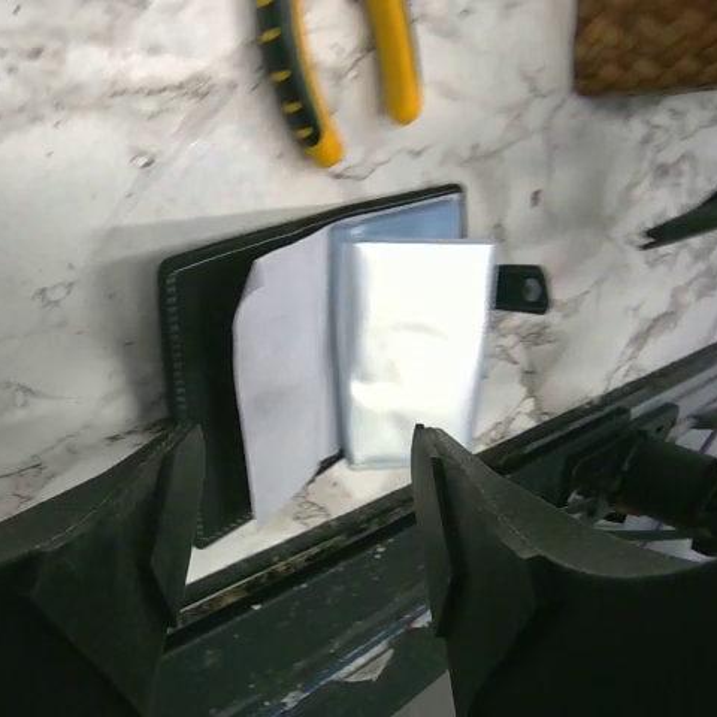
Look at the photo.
How far apart are the fingertips and the wicker basket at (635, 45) in millimeters? Number only. -> 256
